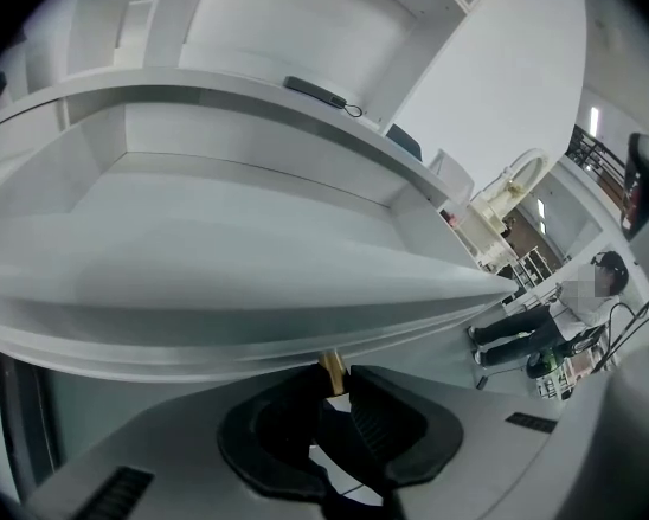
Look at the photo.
Measured from the camera, point (x=461, y=185) is 96.2 cm away.
Point (x=404, y=353) lies at roughly 88.5 cm from the camera.
The distance from the camera to point (x=467, y=246) is 106.3 cm.
Point (x=486, y=156) has a depth from the camera of 84.8 cm.
Of point (x=494, y=212) and point (x=463, y=376), the more remote from the camera is point (x=494, y=212).
From where the picture was taken, point (x=499, y=223) is about 123.8 cm away.
